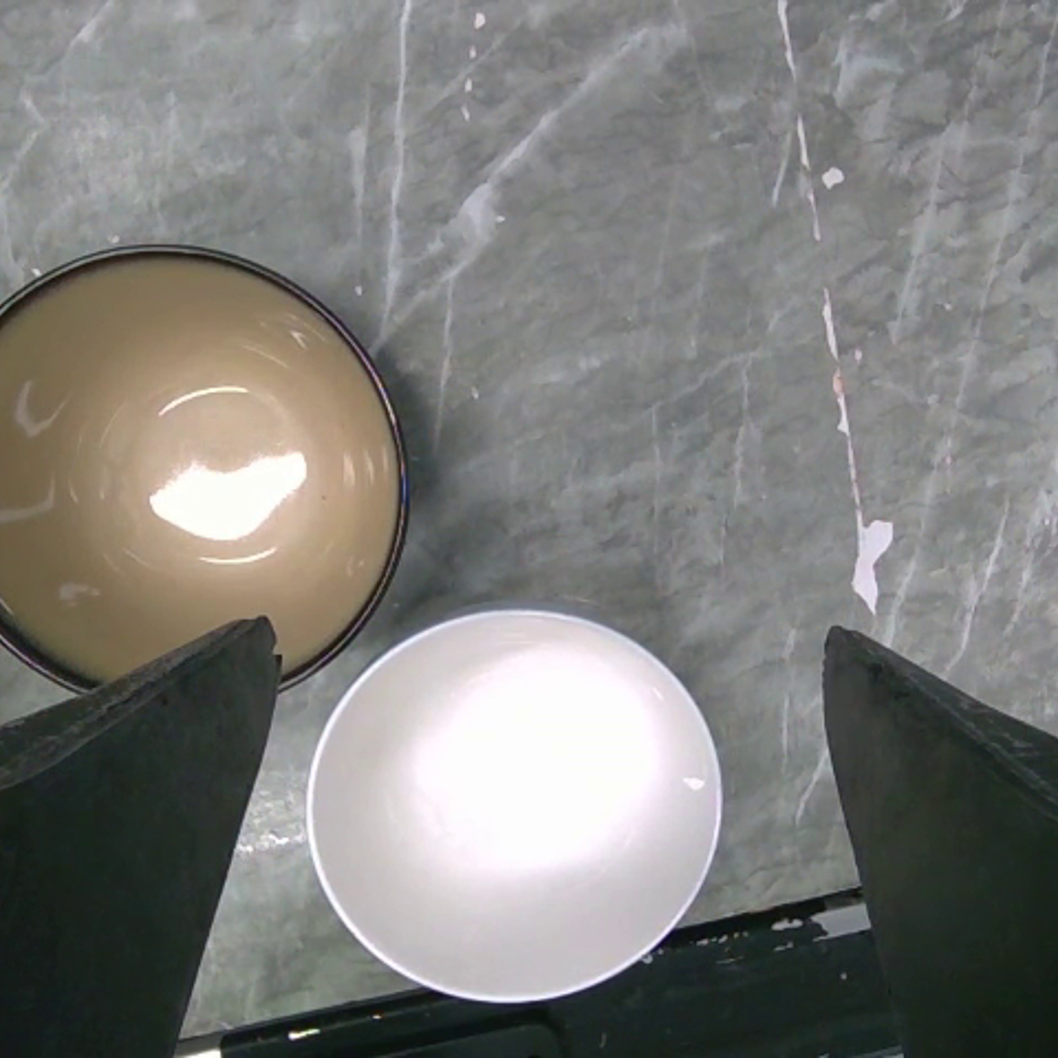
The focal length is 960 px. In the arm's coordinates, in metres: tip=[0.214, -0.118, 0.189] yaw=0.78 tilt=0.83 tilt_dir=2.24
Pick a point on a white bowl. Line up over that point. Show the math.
White bowl: at (514, 805)
Going straight down, the gripper lands at: (501, 553)
Error right in the picture ≈ 0.005 m
Error up in the picture ≈ -0.083 m
Picture right, in the arm's axes = (cos(yaw), sin(yaw)) = (cos(0.78), sin(0.78)) = (0.711, 0.703)
Picture up, in the arm's axes = (-sin(yaw), cos(yaw)) = (-0.703, 0.711)
Move = error right * picture right + error up * picture up = 0.005 * (0.711, 0.703) + (-0.083) * (-0.703, 0.711) = (0.062, -0.055) m
Goal = tip + move = (0.214, -0.118) + (0.062, -0.055) = (0.276, -0.173) m
Length of the move = sqrt(0.062^2 + (-0.055)^2) = 0.083 m
Lined up already (within 0.02 m)? 0.083 >= 0.02, so no
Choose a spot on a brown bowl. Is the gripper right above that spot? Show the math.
Brown bowl: at (173, 463)
Going straight down, the gripper lands at: (501, 553)
Error right in the picture ≈ -0.103 m
Error up in the picture ≈ 0.029 m
Picture right, in the arm's axes = (cos(yaw), sin(yaw)) = (cos(0.78), sin(0.78)) = (0.711, 0.703)
Picture up, in the arm's axes = (-sin(yaw), cos(yaw)) = (-0.703, 0.711)
Move = error right * picture right + error up * picture up = -0.103 * (0.711, 0.703) + 0.029 * (-0.703, 0.711) = (-0.094, -0.052) m
Goal = tip + move = (0.214, -0.118) + (-0.094, -0.052) = (0.120, -0.170) m
Length of the move = sqrt((-0.094)^2 + (-0.052)^2) = 0.107 m
Lined up (within 0.02 m)? 0.107 >= 0.02, so no
